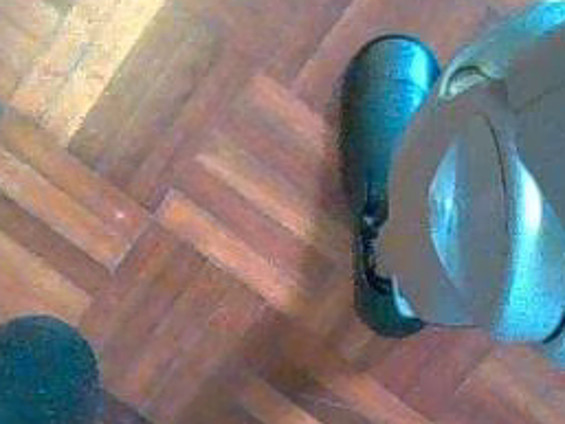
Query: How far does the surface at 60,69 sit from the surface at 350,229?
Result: roughly 8.9 inches
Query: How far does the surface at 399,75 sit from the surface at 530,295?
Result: roughly 14.8 inches
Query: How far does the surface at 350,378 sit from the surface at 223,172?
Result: roughly 6.9 inches
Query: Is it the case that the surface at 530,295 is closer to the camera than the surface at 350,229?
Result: yes
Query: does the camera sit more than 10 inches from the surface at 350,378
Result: yes
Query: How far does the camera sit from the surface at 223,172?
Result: roughly 24.7 inches
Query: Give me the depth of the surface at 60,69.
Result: roughly 24.8 inches
